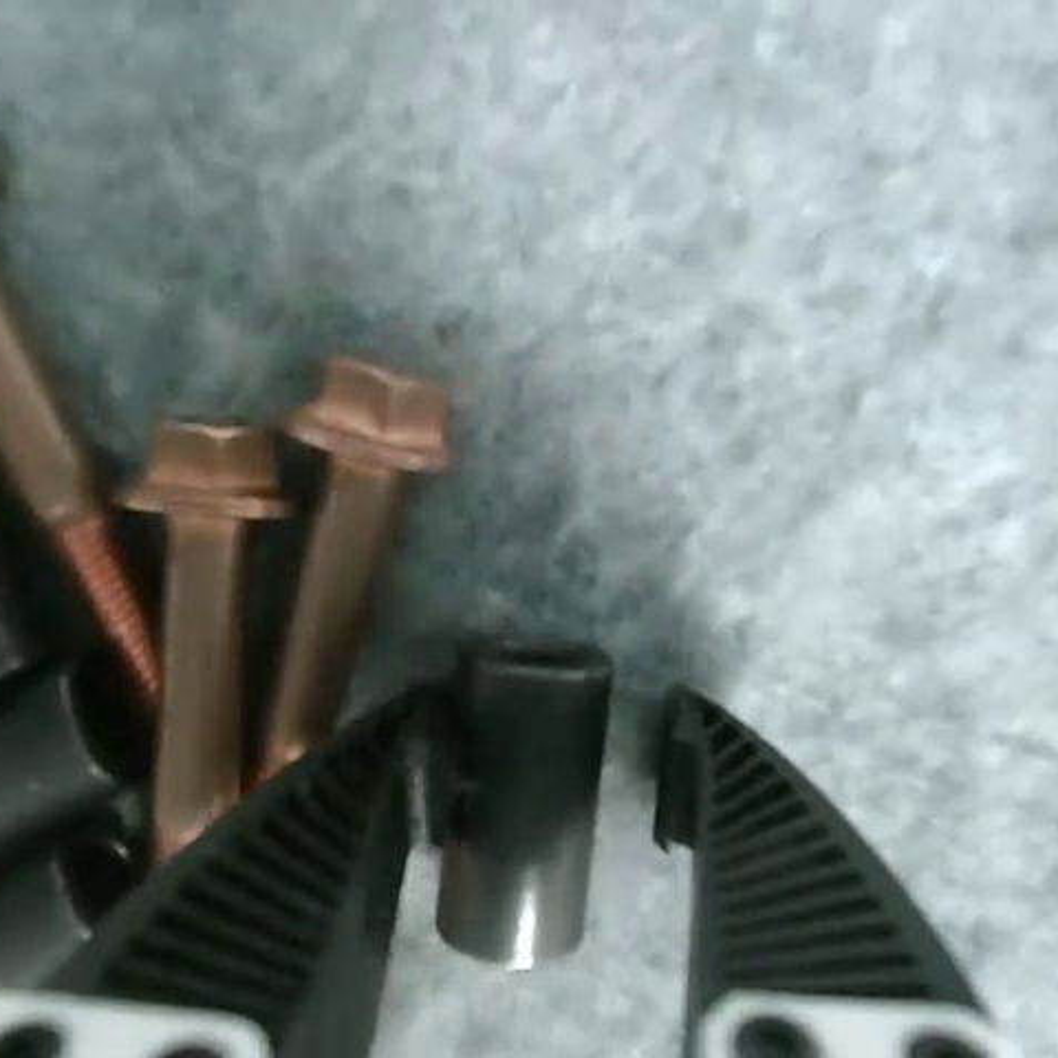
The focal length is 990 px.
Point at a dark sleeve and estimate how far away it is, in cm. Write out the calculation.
Location: (519, 818)
Opposite edges: (506, 966), (537, 648)
Size in the image = √((537 − 506)² + (966 − 648)²) = 320 px
Actual size ≈ 3.5 cm
Distance from the camera = focal length × actual size / size in the image = 990 × 3.5 / 320 = 10.8 cm
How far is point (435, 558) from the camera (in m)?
0.118
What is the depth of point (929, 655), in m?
0.117
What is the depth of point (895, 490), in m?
0.115
